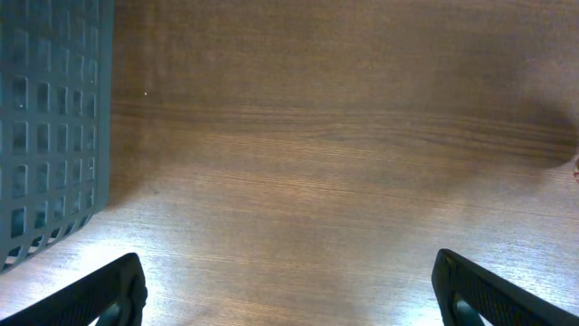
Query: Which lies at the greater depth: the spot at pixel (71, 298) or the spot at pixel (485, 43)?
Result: spot at pixel (485, 43)
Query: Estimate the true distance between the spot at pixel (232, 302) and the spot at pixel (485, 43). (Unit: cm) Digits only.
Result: 45
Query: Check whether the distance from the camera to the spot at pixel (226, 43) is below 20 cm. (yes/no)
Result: No
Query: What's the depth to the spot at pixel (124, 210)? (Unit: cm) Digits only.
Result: 39
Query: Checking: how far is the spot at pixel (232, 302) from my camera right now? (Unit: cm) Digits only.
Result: 39
